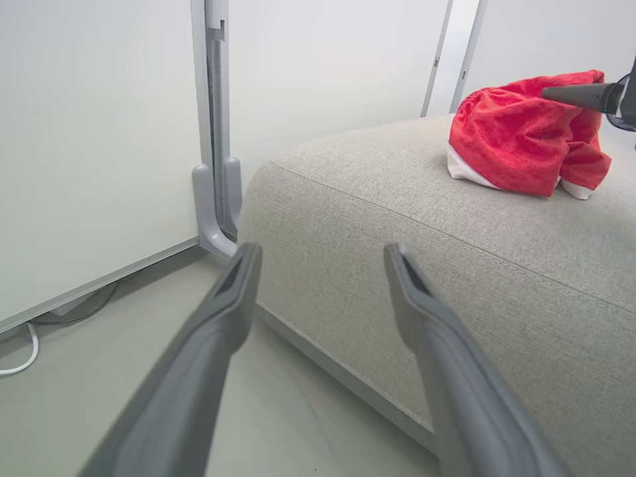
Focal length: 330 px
Q: Of pixel (385, 103) and the grey post @ (215, 132), which lies nearer to the camera?
A: grey post @ (215, 132)
Q: Of pixel (531, 377) and pixel (18, 153), which lies nearer to the camera?
A: pixel (531, 377)
Q: Of pixel (324, 144) and pixel (513, 59), which lies nearer to the camera?
A: pixel (324, 144)
Q: Pixel (389, 430) — depth? (Unit: inches) Just the number.
A: 18.6
Q: What depth does the camera see pixel (44, 219) at? (Unit: inches) Just the number.
A: 19.1
Q: what's the real distance the grey post @ (215, 132) to pixel (18, 153)
(Unit: inches) Just the number.
A: 12.7
